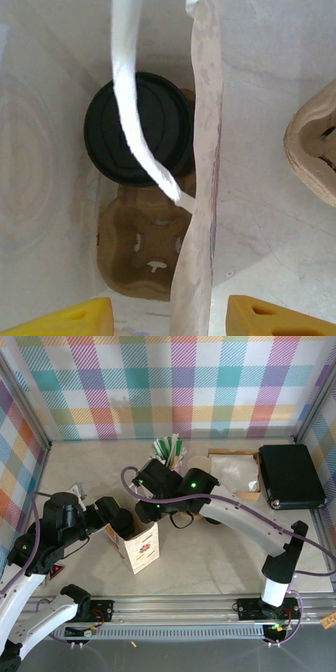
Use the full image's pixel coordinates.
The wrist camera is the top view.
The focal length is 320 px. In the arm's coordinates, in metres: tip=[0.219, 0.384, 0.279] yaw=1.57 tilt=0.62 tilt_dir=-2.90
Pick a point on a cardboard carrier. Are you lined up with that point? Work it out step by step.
Cardboard carrier: pixel (143, 251)
Spot straight below the gripper: (209, 260)
Offset right in the image: about -0.068 m
Offset up in the image: about 0.011 m
Image right, in the arm's axes = (cos(yaw), sin(yaw)) = (cos(1.57), sin(1.57)) = (0.001, 1.000)
Image up, in the arm's axes = (-sin(yaw), cos(yaw)) = (-1.000, 0.001)
Move = offset right * image right + offset up * image up = -0.068 * (0.001, 1.000) + 0.011 * (-1.000, 0.001) = (-0.011, -0.068) m
Goal = tip + move = (0.219, 0.384) + (-0.011, -0.068) = (0.208, 0.316) m
Length of the move = sqrt((-0.011)^2 + (-0.068)^2) = 0.069 m
Lined up (within 0.02 m)? 0.069 >= 0.02, so no
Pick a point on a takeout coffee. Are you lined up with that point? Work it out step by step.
Takeout coffee: pixel (165, 121)
Spot straight below the gripper: (209, 260)
Offset right in the image: about -0.022 m
Offset up in the image: about 0.108 m
Image right, in the arm's axes = (cos(yaw), sin(yaw)) = (cos(1.57), sin(1.57)) = (0.001, 1.000)
Image up, in the arm's axes = (-sin(yaw), cos(yaw)) = (-1.000, 0.001)
Move = offset right * image right + offset up * image up = -0.022 * (0.001, 1.000) + 0.108 * (-1.000, 0.001) = (-0.108, -0.022) m
Goal = tip + move = (0.219, 0.384) + (-0.108, -0.022) = (0.111, 0.362) m
Length of the move = sqrt((-0.108)^2 + (-0.022)^2) = 0.110 m
Lined up (within 0.02 m)? 0.110 >= 0.02, so no
